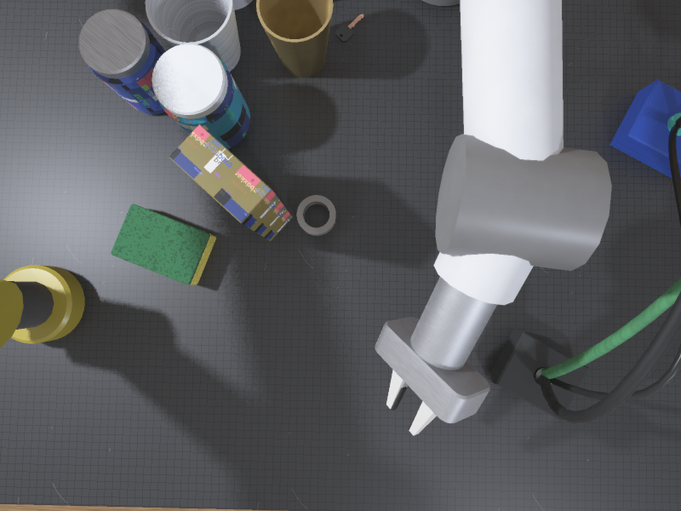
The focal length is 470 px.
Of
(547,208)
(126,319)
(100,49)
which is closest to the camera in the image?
(547,208)

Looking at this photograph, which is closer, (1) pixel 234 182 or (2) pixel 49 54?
(1) pixel 234 182

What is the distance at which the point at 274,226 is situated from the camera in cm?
54.0

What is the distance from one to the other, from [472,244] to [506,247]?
0.023 metres

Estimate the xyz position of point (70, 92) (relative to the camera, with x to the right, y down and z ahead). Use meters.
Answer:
(-0.342, -0.207, 0.597)

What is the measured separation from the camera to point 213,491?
1.861ft

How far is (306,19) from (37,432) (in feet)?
1.954

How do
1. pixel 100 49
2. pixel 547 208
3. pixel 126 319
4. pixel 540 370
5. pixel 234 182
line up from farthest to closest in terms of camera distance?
pixel 126 319
pixel 540 370
pixel 100 49
pixel 234 182
pixel 547 208

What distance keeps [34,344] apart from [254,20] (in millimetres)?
488

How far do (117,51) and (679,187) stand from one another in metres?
0.581

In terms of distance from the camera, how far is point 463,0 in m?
0.341

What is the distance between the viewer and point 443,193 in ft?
1.259

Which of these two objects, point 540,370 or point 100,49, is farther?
point 540,370

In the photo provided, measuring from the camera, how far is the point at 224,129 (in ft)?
1.729

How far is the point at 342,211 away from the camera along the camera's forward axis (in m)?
0.587

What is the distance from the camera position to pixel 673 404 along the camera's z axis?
1.875 feet

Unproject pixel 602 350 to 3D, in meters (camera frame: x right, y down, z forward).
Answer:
(0.257, 0.093, 0.462)

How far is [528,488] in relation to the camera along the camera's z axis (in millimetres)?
566

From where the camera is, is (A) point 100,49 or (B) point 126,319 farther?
(B) point 126,319

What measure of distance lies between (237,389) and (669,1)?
28.85 inches

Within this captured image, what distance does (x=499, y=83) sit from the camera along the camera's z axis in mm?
322

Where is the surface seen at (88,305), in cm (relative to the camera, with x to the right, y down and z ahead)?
(-31.1, 6.1, 58.1)

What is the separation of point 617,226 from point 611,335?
0.190 m
